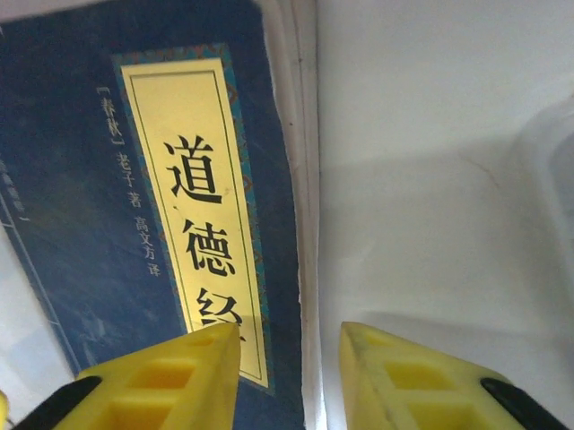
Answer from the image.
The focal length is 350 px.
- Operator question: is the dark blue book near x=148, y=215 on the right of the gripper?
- No
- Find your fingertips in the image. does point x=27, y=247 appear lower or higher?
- Higher
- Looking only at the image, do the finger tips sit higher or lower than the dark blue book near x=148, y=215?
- Lower
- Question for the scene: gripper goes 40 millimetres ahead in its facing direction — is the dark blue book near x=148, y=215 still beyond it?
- No
